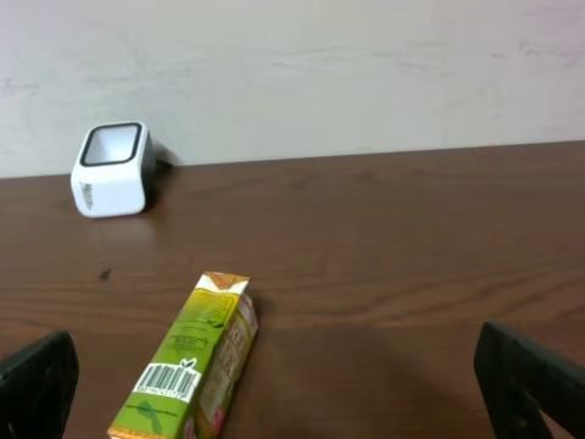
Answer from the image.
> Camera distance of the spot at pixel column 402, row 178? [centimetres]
53.6 centimetres
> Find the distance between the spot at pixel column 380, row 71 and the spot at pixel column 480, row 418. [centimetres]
44.4 centimetres
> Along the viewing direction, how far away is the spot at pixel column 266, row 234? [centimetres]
43.9 centimetres
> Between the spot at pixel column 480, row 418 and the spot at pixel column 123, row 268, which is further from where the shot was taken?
The spot at pixel column 123, row 268
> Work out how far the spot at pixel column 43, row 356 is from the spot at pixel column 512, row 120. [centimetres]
65.4 centimetres
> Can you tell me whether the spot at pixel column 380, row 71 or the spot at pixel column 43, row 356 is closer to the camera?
The spot at pixel column 43, row 356
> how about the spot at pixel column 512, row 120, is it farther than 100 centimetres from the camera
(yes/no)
No
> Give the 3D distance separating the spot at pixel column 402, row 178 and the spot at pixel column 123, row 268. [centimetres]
36.4 centimetres
